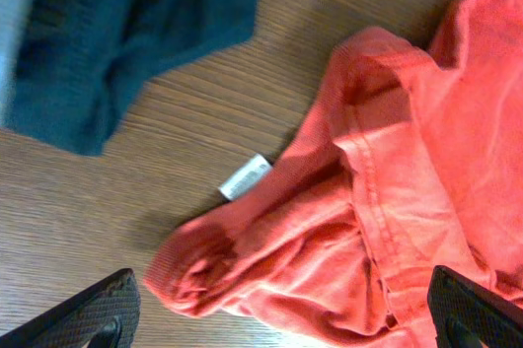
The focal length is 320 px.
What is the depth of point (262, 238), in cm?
19.0
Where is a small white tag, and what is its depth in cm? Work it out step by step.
Pixel: (249, 174)
Opposite edges: (226, 196), (265, 160)
Span in the image = √((265 − 226)² + (196 − 160)²) = 53 px
Physical span ≈ 3.3 cm
Distance = focal length × physical span ÷ span in the image = 320 × 3.3 ÷ 53 = 19.9 cm
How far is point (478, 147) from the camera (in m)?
0.231
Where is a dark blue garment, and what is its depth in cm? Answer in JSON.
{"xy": [106, 38], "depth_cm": 13.4}
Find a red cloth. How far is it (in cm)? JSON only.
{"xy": [394, 176], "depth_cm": 17.6}
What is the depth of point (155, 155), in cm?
18.2
